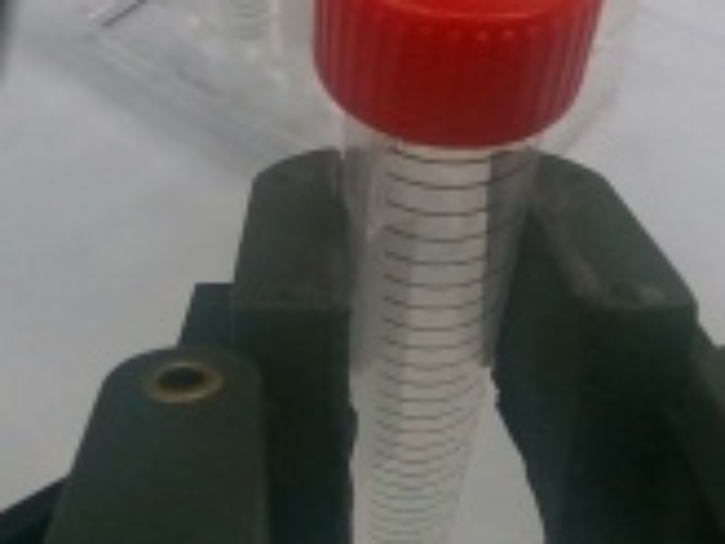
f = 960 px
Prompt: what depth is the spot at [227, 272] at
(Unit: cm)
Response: Approximately 25.2 cm

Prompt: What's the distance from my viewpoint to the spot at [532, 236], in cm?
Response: Approximately 8.7 cm

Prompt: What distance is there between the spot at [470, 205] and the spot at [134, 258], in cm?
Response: Approximately 19.2 cm

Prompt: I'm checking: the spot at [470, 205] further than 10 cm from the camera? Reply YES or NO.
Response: NO

